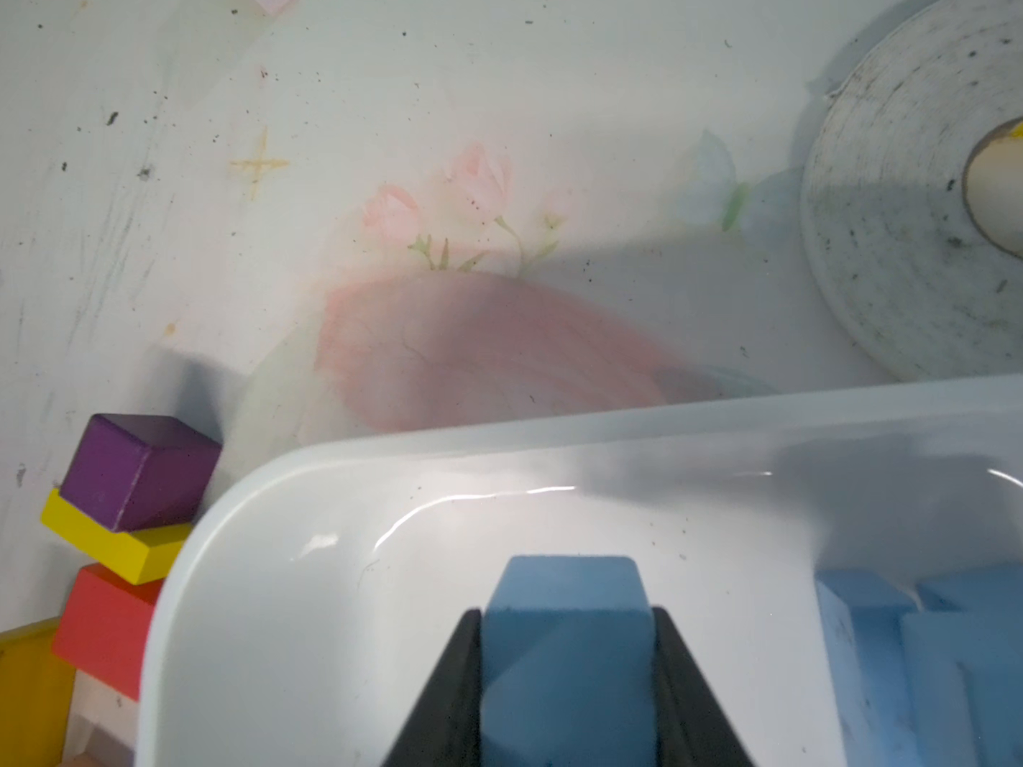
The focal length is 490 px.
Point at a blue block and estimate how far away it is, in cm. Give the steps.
Location: (569, 615)
Edges: (482, 661), (651, 661)
Span in the image = 651 - 482 = 169 px
Physical span ~ 2.7 cm
Distance = focal length * physical span / span in the image = 490 * 2.7 / 169 = 7.8 cm
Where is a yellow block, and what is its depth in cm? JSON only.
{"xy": [138, 556], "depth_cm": 16.3}
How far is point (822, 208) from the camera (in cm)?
15.6
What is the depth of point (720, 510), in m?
0.15
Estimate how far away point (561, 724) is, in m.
0.07
